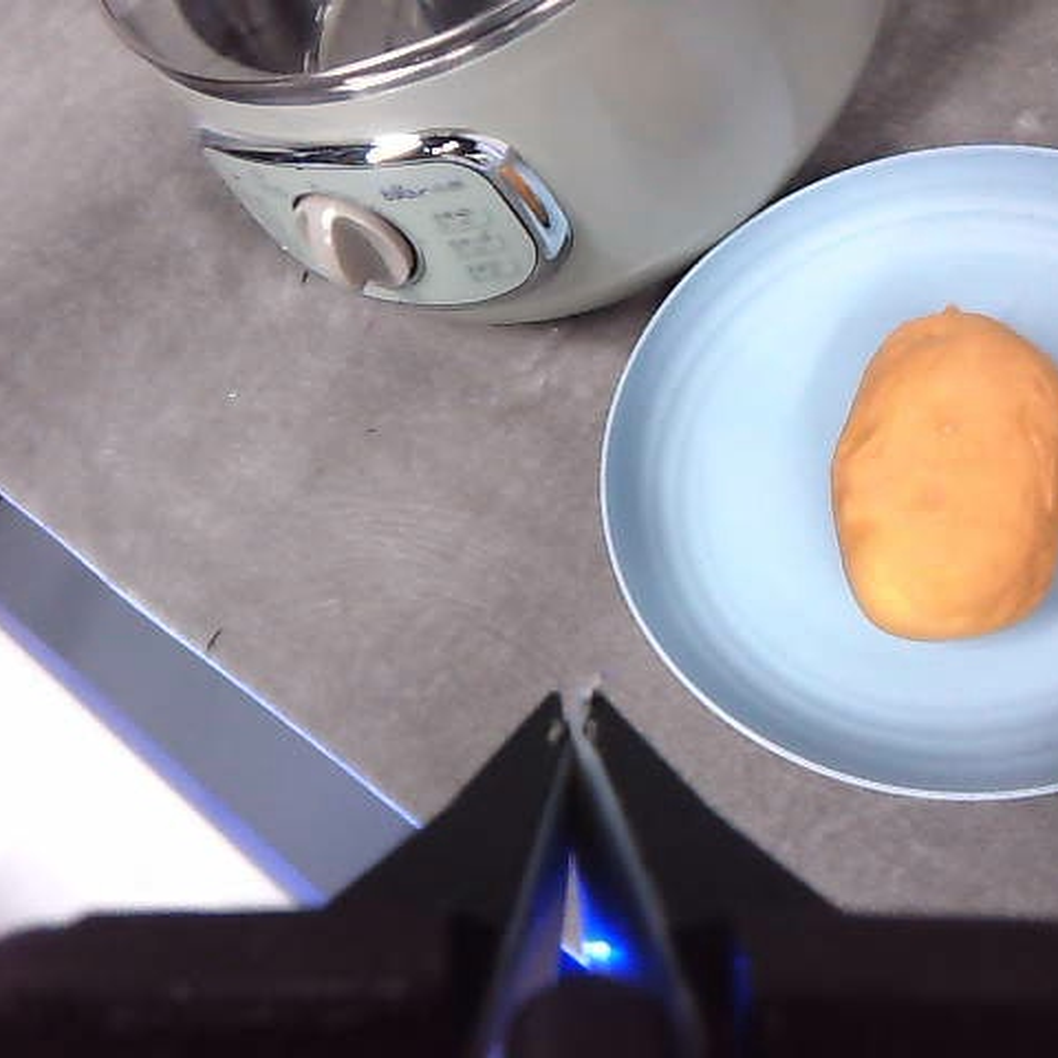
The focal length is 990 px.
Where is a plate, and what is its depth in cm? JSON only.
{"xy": [735, 508], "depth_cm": 32.2}
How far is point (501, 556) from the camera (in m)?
0.353
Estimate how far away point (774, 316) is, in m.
0.337
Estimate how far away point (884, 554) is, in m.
0.253
